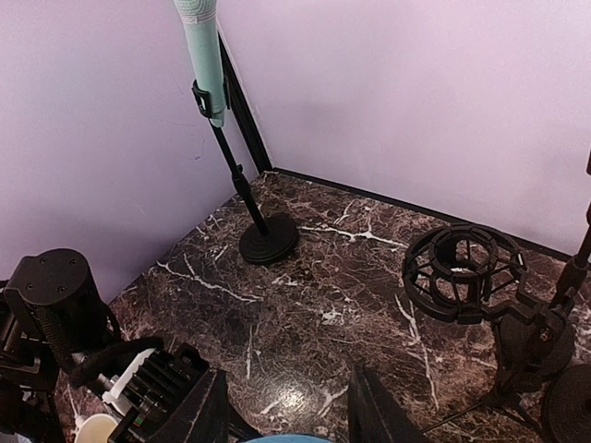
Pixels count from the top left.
Compared with the point at 24,134, the point at 251,112 is farther from the lens by 0.31 m.
The scene depth at the point at 191,245 is 0.65 m.
In this image, the depth of the point at 352,337 is roughly 0.39 m.
In terms of distance to the camera, between the point at 262,346 and the point at 404,241 the larger belongs to the point at 404,241.
The depth of the point at 69,90 is 0.46 m.
The direct distance between the point at 262,346 and the point at 191,245 works out to 0.31 m.
